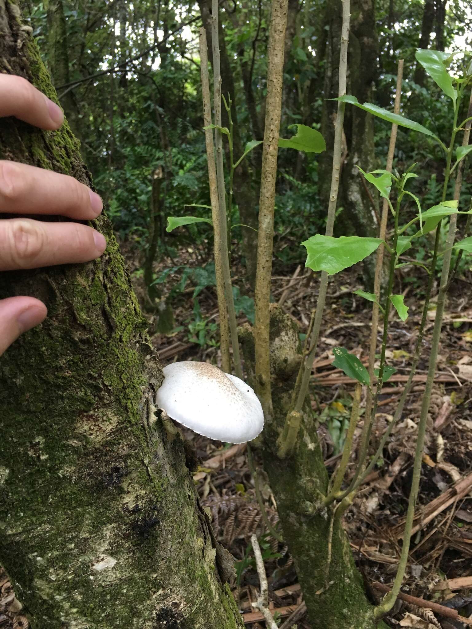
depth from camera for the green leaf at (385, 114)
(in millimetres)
About 486 mm.
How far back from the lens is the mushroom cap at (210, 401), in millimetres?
About 572 mm.
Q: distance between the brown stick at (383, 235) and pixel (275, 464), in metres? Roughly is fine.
About 0.34 m.
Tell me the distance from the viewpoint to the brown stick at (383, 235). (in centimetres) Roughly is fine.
About 69 cm.
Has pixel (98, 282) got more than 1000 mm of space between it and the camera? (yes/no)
No.
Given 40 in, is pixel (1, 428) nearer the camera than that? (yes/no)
Yes.
